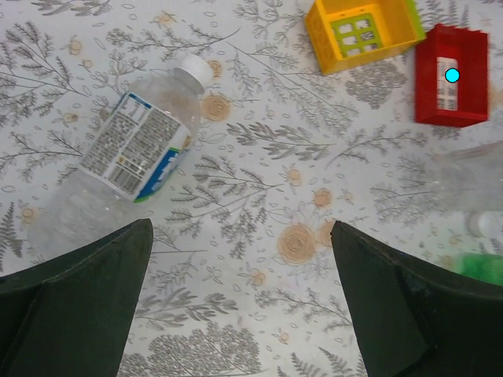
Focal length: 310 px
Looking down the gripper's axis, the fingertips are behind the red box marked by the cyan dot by 25 centimeters.
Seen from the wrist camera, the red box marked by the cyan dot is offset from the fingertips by 24 centimeters right.
